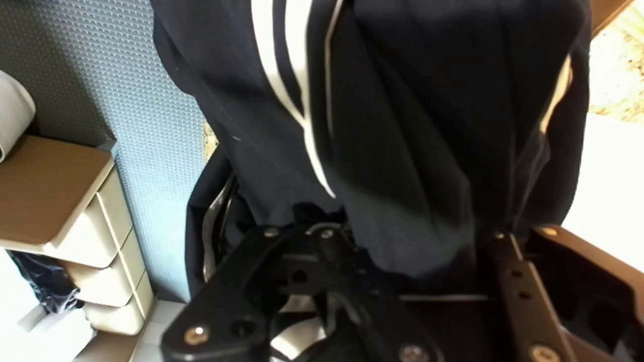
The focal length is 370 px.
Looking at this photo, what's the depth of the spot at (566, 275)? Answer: 0.106 meters
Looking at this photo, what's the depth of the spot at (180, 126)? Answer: 2.074 meters
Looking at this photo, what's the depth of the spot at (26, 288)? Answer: 2.663 meters
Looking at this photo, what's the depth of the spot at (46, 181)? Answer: 2.004 meters
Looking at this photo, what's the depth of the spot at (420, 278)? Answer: 0.106 meters
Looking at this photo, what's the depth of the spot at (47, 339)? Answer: 2.814 meters
